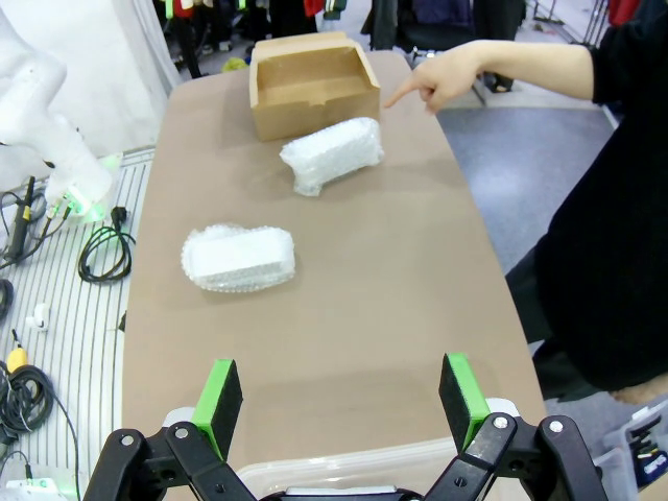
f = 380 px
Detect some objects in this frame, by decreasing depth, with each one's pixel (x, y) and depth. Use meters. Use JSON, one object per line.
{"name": "black chair", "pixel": [389, 24], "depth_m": 1.903}
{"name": "clear plastic container", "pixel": [619, 477], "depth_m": 0.952}
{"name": "brown cardboard box", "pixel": [308, 84], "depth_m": 0.812}
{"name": "black coiled cable", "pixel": [122, 267], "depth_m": 0.751}
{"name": "bubble wrapped package", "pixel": [319, 158], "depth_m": 0.593}
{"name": "bubble wrapped package", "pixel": [221, 258], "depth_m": 0.496}
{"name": "clear plastic container", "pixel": [415, 468], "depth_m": 0.420}

